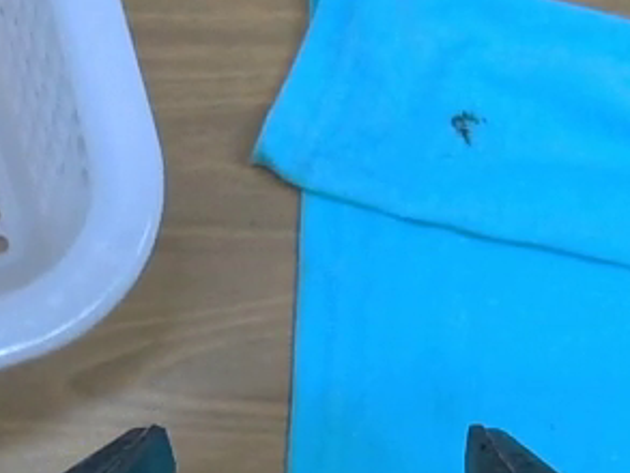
Is the spot at (373,11) more distant from the camera than 6.1 in?
yes
the depth at the spot at (484,282)? Give it in inches. A rough figure will do. Use a full sentence.
The spot at (484,282) lies at roughly 11 in from the camera.
I want to know how far the spot at (407,323) is from the camera. Give it in inches. A rough figure will do. Use a full sentence.
The distance from the camera to the spot at (407,323) is 11 in.
Give me the direct distance from the turquoise shirt at (624,256) to the spot at (407,323). Give it in inches. A rough figure will do. Use a full sentence.
The distance separating the turquoise shirt at (624,256) and the spot at (407,323) is roughly 3 in.
Distance between the spot at (39,91) and the spot at (196,409) please
Give it in inches. A rough figure will do. Use a full sentence.
In the real scene, the spot at (39,91) and the spot at (196,409) are separated by 4 in, point to point.
Based on this photo, what's the distance between the spot at (553,319) and the spot at (248,351)? Give it in inches. A rough figure will do. Use a full sentence.
The real-world distance between the spot at (553,319) and the spot at (248,351) is approximately 4 in.
